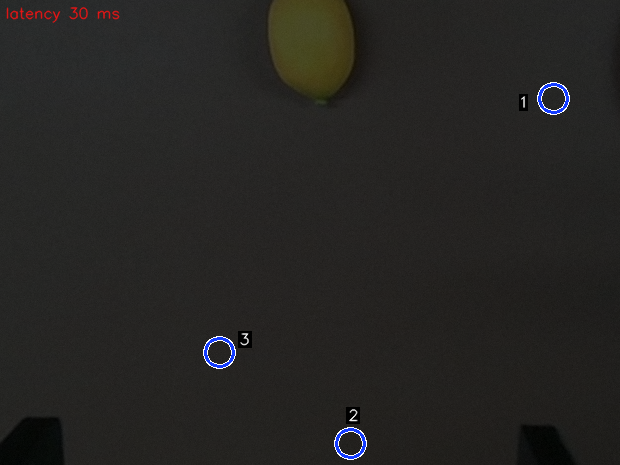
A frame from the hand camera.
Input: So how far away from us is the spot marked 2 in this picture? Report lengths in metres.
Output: roughly 0.65 m
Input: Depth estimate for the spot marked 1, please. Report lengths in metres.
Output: roughly 0.59 m
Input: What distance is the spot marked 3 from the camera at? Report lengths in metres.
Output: roughly 0.64 m
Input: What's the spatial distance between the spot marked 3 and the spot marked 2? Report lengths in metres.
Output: roughly 0.13 m
